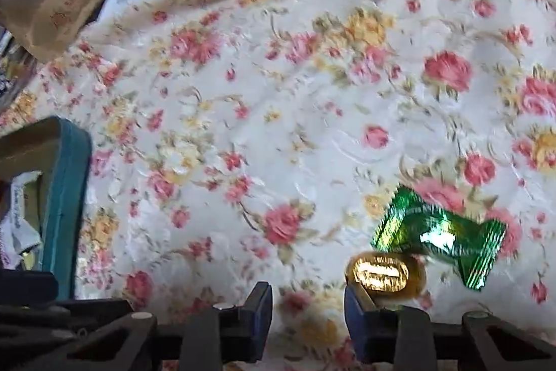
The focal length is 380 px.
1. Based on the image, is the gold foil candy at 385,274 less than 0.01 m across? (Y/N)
N
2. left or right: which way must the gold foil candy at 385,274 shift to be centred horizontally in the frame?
left
